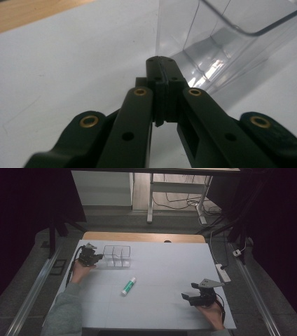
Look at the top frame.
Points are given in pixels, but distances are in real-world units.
Between point [187, 71] and point [39, 114], the distance is 15.3 cm.
The segment joining point [270, 92] and point [24, 26] has a length of 29.5 cm.
Looking through the camera, point [109, 19] is about 19.6 cm away.
How much farther point [141, 49] is than point [39, 114] from the camera: 3.4 cm.
Seen from the camera, point [187, 71] lies at a depth of 16.5 cm.
The range from the camera to point [286, 111] is 14.7 cm.
Measured in 3D, the distance from point [141, 49] to point [109, 19] is 6.4 cm.
